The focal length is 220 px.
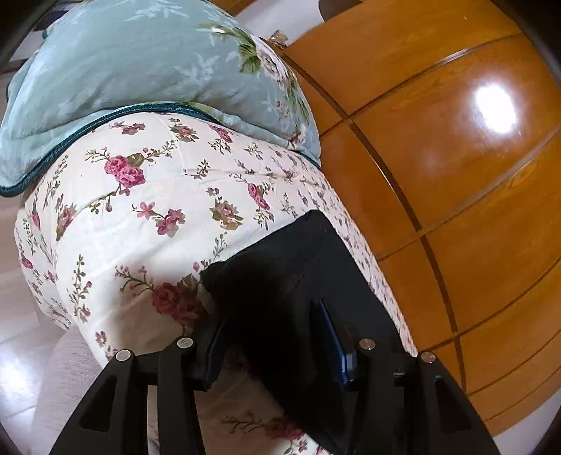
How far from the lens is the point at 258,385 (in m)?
0.100

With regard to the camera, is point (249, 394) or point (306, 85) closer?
point (249, 394)

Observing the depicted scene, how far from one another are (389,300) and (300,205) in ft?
1.129

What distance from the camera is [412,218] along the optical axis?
49.5cm

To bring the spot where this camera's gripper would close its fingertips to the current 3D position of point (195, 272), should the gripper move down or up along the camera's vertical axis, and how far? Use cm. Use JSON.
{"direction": "up", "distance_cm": 1.9}

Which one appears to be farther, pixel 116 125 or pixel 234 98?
pixel 234 98

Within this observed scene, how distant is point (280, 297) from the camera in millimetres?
120

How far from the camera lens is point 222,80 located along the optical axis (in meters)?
0.204

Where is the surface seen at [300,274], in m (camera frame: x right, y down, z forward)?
(0.017, 0.021, 0.147)

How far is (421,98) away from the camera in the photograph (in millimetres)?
397

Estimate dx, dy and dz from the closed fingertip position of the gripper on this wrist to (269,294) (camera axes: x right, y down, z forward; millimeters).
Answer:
(-3, -6, -12)

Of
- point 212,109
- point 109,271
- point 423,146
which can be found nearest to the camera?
point 109,271

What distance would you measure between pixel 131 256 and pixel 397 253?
601mm

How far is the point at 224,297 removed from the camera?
0.110 m

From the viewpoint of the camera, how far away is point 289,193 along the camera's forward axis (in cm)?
25.8

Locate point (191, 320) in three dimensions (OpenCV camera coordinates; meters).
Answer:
(-0.040, 0.037, 0.093)

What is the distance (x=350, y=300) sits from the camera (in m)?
0.182

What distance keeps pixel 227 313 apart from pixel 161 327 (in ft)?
0.107

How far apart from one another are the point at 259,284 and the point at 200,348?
5.5 centimetres

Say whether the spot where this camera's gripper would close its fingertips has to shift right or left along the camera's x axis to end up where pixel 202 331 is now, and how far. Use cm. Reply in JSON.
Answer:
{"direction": "left", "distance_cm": 3.0}

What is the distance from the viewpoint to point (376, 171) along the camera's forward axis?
0.518 meters

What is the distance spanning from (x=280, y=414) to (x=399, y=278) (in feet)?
1.837

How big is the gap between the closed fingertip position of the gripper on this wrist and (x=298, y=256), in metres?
0.042

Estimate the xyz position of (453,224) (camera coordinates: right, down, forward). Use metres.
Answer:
(0.481, -0.052, 0.437)

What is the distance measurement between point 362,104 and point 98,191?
25.51 inches

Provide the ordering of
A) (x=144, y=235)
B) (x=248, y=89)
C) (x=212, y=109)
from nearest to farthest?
(x=144, y=235)
(x=212, y=109)
(x=248, y=89)

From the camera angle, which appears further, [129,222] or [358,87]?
[358,87]
